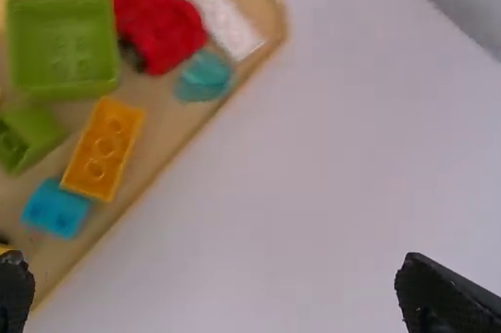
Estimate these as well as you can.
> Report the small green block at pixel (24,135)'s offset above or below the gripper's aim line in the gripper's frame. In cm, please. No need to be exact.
The TCP, moving up or down in gripper coordinates to center on the small green block at pixel (24,135), needs to go 3 cm down.
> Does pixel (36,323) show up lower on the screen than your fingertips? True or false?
True.
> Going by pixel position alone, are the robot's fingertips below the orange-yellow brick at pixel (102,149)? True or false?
True.
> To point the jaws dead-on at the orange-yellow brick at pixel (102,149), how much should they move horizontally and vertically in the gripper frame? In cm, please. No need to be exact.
To center the orange-yellow brick at pixel (102,149) on the tool axis, the gripper moves 7 cm left and 4 cm down.
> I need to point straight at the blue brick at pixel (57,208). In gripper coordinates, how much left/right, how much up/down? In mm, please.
To line the gripper up with the blue brick at pixel (57,208) in its own frame, it should move 93 mm left and 67 mm down.
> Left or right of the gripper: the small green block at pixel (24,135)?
Easy: left.
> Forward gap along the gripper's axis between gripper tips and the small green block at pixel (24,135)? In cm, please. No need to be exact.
It's 14 cm.
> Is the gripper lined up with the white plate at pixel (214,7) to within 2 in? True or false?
True
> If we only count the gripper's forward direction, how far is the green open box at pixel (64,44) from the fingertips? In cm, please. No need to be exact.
Around 18 cm to go.
